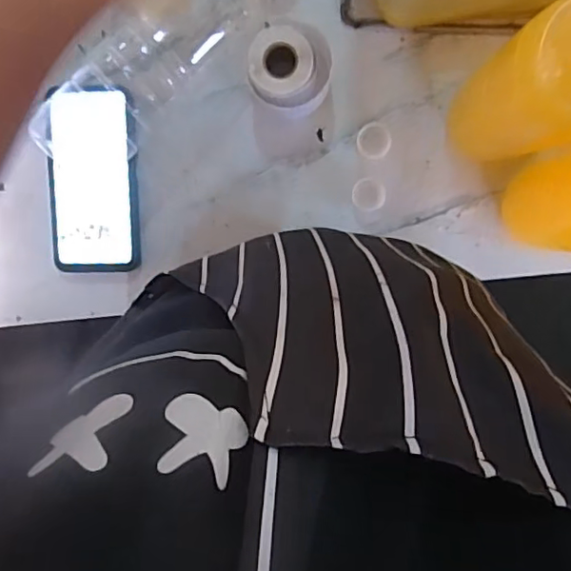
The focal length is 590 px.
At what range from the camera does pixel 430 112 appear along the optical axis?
52.4 cm

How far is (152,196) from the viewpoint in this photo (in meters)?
0.537

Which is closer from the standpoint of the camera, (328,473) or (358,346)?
(328,473)

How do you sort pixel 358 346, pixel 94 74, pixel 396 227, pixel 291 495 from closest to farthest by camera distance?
pixel 291 495 → pixel 358 346 → pixel 94 74 → pixel 396 227

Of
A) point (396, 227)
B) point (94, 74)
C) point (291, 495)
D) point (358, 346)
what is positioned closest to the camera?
point (291, 495)

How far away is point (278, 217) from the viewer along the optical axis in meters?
0.550

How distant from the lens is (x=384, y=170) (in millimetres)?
527

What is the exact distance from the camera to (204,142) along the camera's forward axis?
536 millimetres

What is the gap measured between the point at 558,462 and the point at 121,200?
44.2cm

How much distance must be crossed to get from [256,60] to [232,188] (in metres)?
0.118

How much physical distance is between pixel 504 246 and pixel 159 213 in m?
0.317

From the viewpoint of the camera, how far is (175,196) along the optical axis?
0.541 m

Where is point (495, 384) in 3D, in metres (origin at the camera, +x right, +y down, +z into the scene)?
(0.079, 0.037, 0.220)

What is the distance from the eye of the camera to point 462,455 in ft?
0.599

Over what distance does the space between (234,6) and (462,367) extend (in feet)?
1.314

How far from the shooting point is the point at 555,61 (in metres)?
0.320

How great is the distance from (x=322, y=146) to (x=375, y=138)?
1.92 inches

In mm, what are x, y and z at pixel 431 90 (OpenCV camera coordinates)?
(131, -174, 524)

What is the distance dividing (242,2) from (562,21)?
0.930 feet

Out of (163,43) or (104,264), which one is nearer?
(163,43)

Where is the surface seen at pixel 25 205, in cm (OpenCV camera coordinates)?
(-24.4, -7.5, 55.0)

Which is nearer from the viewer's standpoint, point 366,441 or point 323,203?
point 366,441

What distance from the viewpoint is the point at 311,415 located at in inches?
7.51
